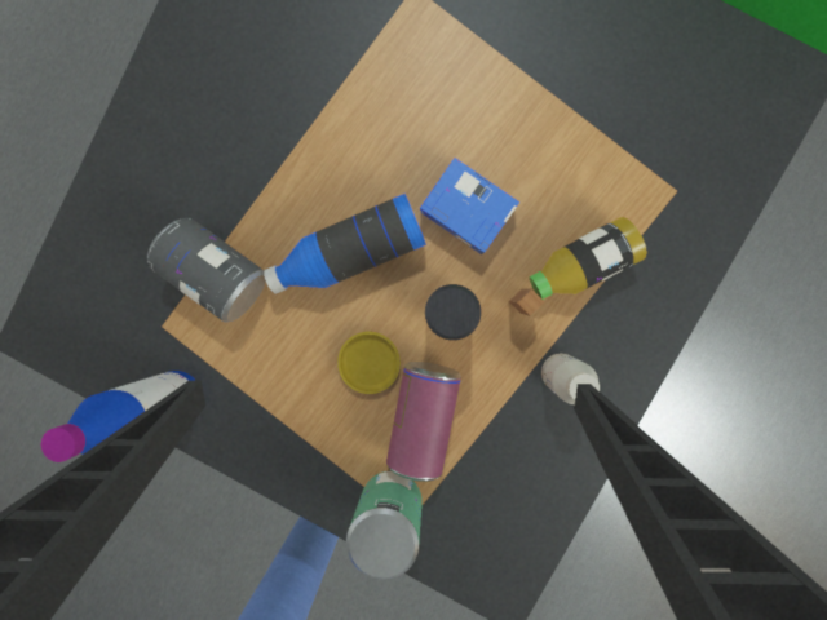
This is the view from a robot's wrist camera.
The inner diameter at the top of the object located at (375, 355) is 69 mm.
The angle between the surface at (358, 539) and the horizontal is 1°.
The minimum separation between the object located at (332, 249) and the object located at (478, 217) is 9 mm.
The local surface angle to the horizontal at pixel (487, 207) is 0°.
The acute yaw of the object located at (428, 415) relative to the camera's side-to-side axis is 79°.
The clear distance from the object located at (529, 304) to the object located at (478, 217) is 62 mm.
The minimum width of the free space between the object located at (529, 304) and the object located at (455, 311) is 44 mm.
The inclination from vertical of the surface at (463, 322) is 90°.
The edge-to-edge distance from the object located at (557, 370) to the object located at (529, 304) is 64 mm.
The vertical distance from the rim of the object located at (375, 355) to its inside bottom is 9 mm.
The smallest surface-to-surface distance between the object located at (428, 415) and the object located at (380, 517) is 16 mm.
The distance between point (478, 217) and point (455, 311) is 142 mm.
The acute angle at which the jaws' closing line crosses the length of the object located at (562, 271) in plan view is 28°.
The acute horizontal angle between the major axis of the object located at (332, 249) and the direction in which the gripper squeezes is 23°.
